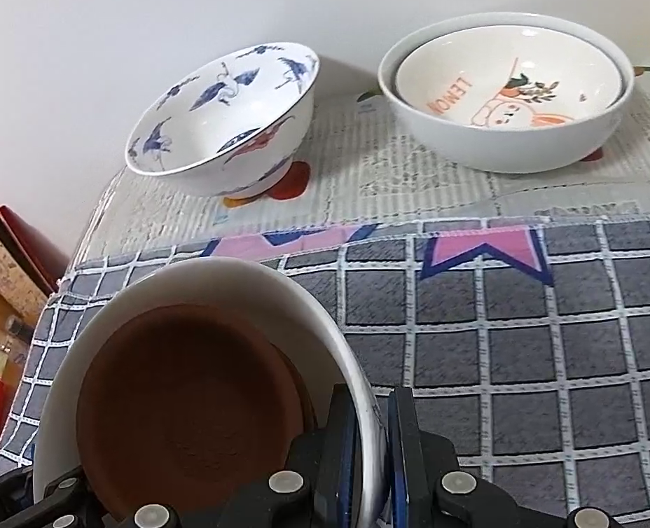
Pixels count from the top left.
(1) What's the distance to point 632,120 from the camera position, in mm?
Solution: Depth: 291 mm.
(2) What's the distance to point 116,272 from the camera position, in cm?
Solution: 37.0 cm, roughly.
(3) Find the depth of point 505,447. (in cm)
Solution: 18.9 cm, roughly.
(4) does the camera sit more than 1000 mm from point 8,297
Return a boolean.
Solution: False
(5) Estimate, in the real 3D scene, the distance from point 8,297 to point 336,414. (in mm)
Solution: ~855 mm
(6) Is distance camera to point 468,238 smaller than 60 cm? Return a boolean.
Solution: True
